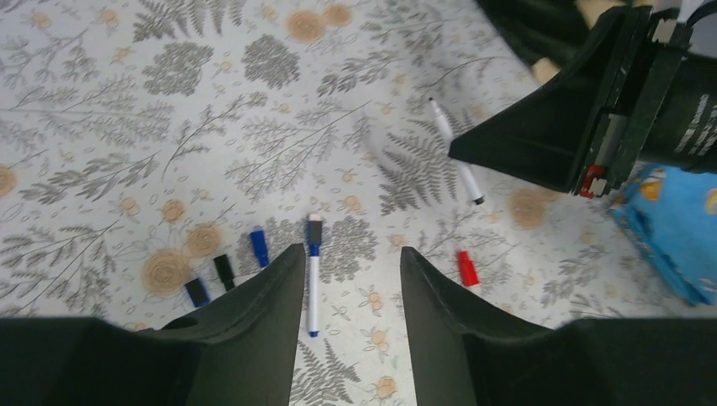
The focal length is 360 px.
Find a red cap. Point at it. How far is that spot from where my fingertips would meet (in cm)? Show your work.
Where the fingertips would meet: pixel (354, 252), depth ≈ 14.9 cm
Red cap: pixel (466, 268), depth ≈ 35.9 cm
Forward = object depth - fingertip depth = 35.9 - 14.9 = 21.0 cm
Right of the fingertips ≈ 10.7 cm
Down from the fingertips ≈ 4.2 cm
Straight-line distance = √(forward² + right² + down²) = √(21.0² + 10.7² + 4.2²) = 23.9 cm
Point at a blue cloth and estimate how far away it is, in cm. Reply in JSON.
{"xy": [676, 220], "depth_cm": 41.2}
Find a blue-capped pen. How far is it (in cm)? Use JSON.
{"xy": [314, 279], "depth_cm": 33.4}
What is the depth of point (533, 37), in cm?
43.2
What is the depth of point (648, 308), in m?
0.40
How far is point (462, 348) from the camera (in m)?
0.06
